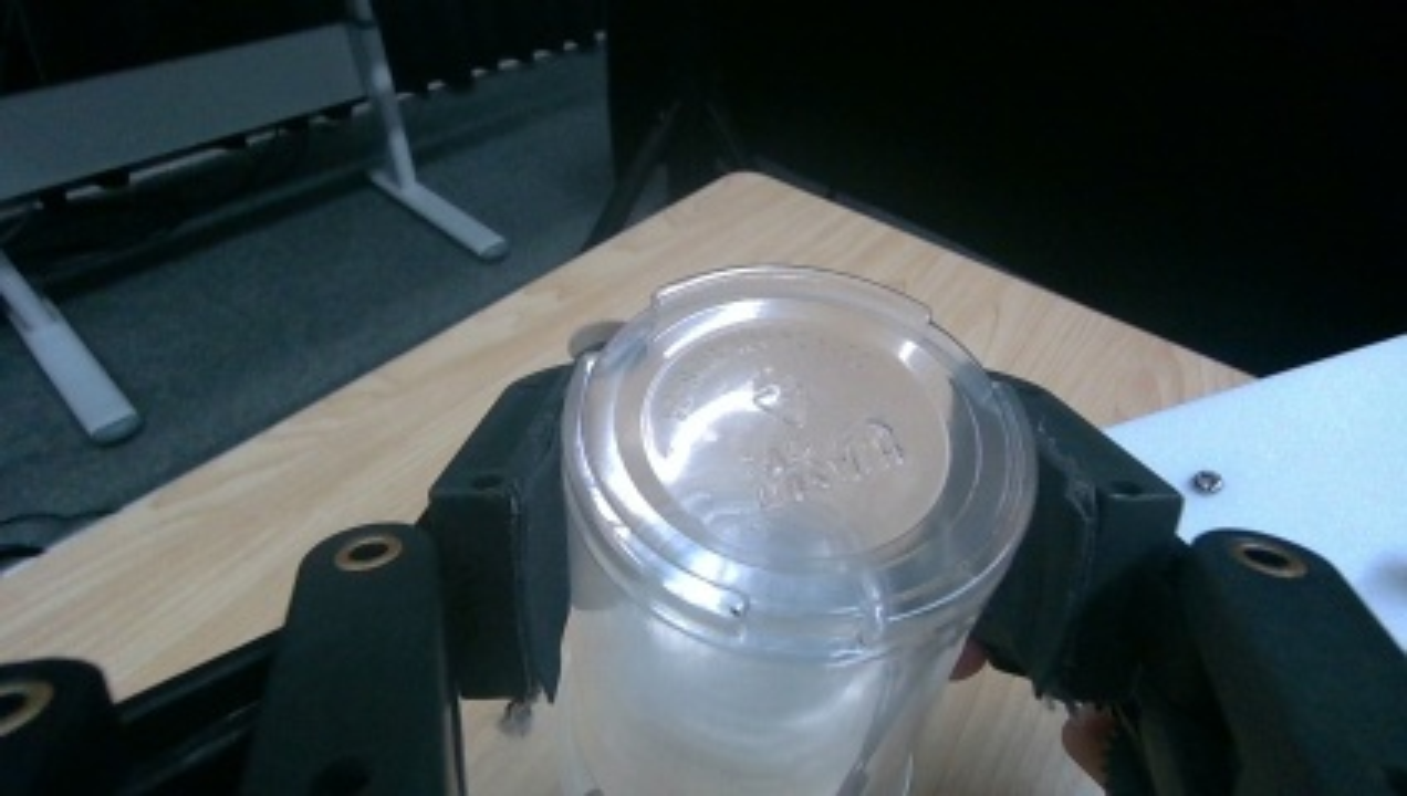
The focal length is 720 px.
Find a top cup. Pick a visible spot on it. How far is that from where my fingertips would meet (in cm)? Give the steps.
Where the fingertips would meet: pixel (764, 446), depth ≈ 11.4 cm
Top cup: pixel (798, 499), depth ≈ 7.8 cm
Ahead = object depth − fingertip depth = 7.8 − 11.4 = -3.6 cm
Right of the fingertips ≈ 0.1 cm
Down from the fingertips ≈ 0.3 cm
Total distance = √(ahead² + right² + down²) = √((-3.6)² + 0.1² + 0.3²) = 3.6 cm
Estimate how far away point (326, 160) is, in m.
1.845
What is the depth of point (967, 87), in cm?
99.0
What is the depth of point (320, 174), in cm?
178.8
